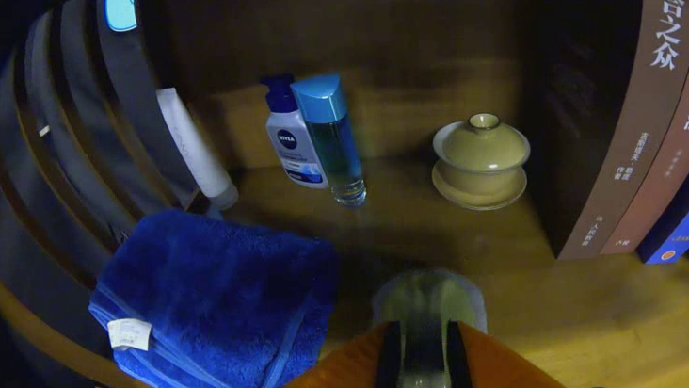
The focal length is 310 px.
1. Give me the difference in range between the surface at x=385, y=51 and the surface at x=182, y=256, the first being farther. No need to be exact. Write numbers in words.
five centimetres
2. Give me the difference in range between the surface at x=413, y=158 and the surface at x=567, y=161, the first being farther. No need to be exact. Write numbers in words.
fifteen centimetres
3. Give me the difference in range between the surface at x=483, y=239 and the surface at x=567, y=123, the first being farther. No need to be exact. Write numbers in words.
five centimetres
